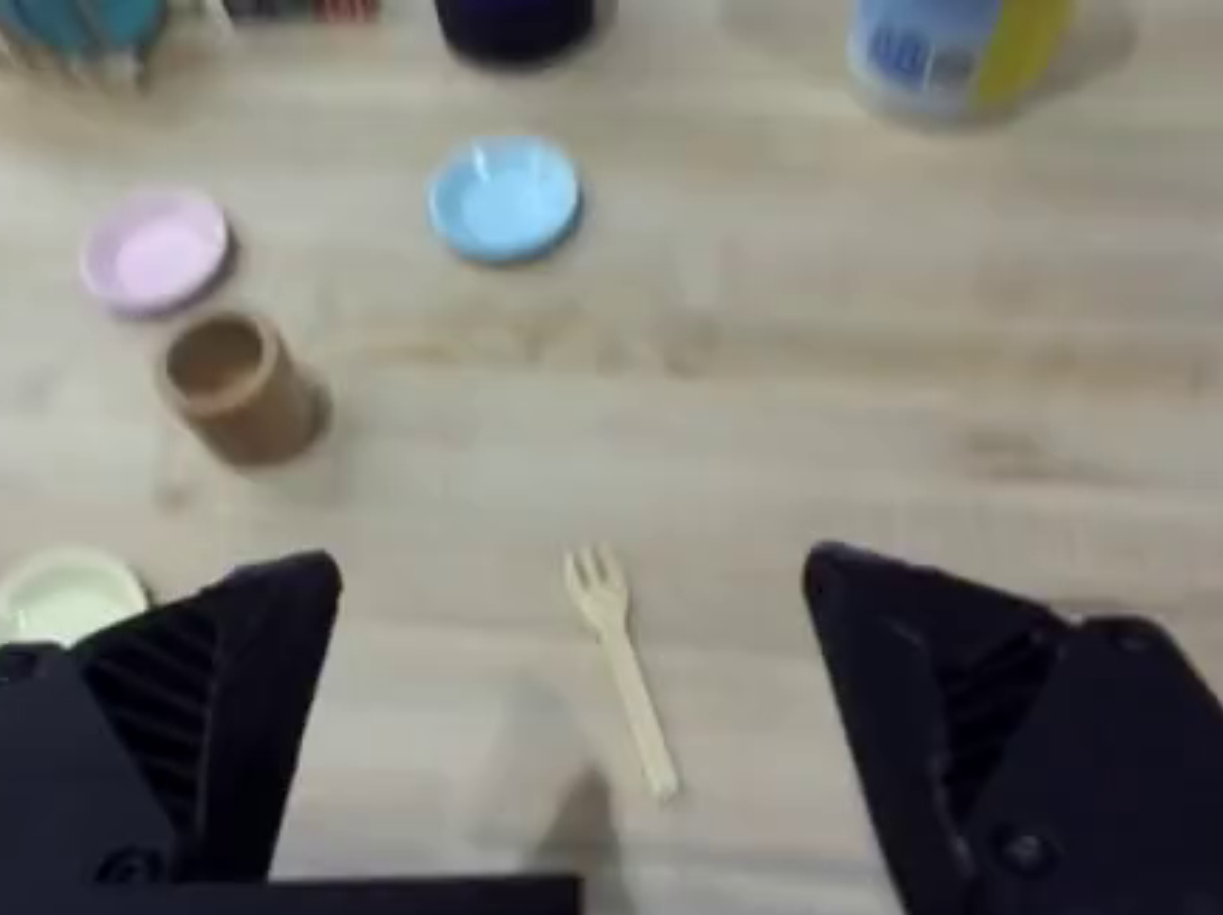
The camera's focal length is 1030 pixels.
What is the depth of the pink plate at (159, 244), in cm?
55.8
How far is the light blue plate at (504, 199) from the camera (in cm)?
54.9
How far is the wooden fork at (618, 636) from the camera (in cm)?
43.5
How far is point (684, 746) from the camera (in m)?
0.421
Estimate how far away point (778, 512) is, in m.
0.463
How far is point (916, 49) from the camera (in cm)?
51.7
